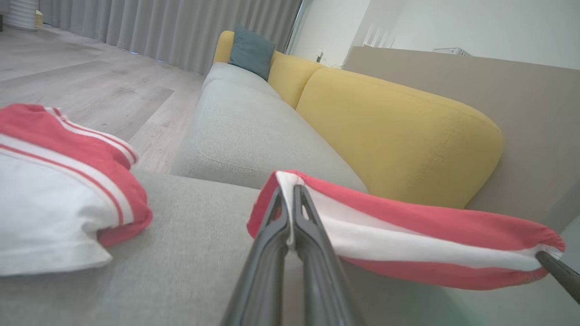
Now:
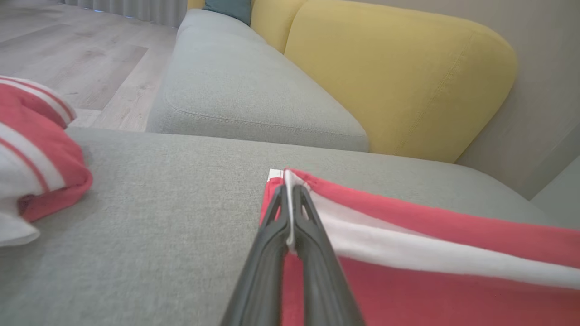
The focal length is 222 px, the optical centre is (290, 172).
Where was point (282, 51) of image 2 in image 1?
[295, 107]
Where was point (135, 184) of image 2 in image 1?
[178, 224]
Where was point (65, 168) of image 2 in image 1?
[136, 209]
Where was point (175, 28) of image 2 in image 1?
[200, 75]
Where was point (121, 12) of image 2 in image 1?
[154, 56]
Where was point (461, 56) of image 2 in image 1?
[451, 133]
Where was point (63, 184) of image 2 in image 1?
[132, 220]
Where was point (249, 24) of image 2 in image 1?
[267, 80]
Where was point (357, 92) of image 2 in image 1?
[360, 152]
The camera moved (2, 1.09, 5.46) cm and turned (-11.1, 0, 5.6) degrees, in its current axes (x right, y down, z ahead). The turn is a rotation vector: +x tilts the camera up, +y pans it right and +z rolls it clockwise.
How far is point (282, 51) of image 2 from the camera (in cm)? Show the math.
In image 1: (295, 107)
Lens distortion: small
Without the rotation = (295, 107) rotated by (11.1, 0, -5.6) degrees = (286, 57)
Shift in y = 57 − 51 = 6 px, too small to triangulate
Depth by eye ≈ 142.0 cm
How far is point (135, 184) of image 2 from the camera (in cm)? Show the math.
In image 1: (178, 224)
Lens distortion: small
Without the rotation = (178, 224) rotated by (11.1, 0, -5.6) degrees = (185, 190)
Shift in x = 185 − 135 = 50 px
Pixels from centre = 185 − 290 = -105 px
Depth = (focal length × move right − pixels from centre × move ahead) / shift = (222 × 2 − (-105) × 5.46) / 50 = (444 − (-573.3)) / 50 = 1017.3 / 50 = 20.3 cm
